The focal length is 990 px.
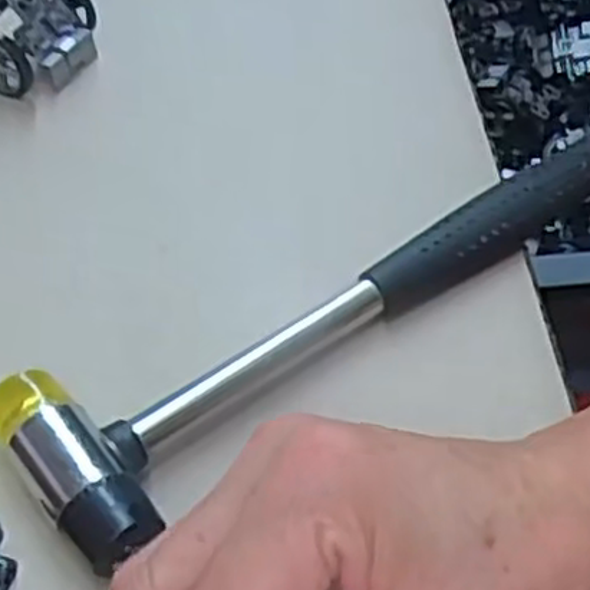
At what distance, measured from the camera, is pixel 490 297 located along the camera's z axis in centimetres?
33.2

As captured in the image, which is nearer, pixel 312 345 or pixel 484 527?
pixel 484 527

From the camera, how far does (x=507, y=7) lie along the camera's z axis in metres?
0.65

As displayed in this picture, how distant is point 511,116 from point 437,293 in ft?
0.93

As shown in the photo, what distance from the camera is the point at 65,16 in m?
0.41

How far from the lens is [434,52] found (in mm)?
420

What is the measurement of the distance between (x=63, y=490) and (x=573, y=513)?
13.3 cm

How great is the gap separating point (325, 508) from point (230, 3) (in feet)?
1.00

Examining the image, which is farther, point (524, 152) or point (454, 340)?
point (524, 152)

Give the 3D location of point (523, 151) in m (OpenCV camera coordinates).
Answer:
(0.136, -0.085, 0.585)

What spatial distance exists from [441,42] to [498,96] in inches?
6.59

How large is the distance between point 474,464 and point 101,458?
0.11m

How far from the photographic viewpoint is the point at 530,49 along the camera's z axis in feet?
2.02

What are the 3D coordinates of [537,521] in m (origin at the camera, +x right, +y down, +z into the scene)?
(0.053, 0.050, 0.212)

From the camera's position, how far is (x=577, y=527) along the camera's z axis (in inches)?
8.44

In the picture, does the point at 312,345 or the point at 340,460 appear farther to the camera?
the point at 312,345

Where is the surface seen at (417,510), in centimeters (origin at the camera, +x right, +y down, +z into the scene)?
(2.5, 4.5, 20.2)

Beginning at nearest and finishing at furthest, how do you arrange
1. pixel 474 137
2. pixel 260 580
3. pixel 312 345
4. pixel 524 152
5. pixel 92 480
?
pixel 260 580 < pixel 92 480 < pixel 312 345 < pixel 474 137 < pixel 524 152

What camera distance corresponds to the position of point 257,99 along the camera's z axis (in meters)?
0.40

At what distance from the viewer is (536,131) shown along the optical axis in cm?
58.3

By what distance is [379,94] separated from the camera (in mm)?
407

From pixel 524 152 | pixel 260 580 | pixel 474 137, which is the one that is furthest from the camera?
pixel 524 152

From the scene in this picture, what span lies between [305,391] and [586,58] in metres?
0.40
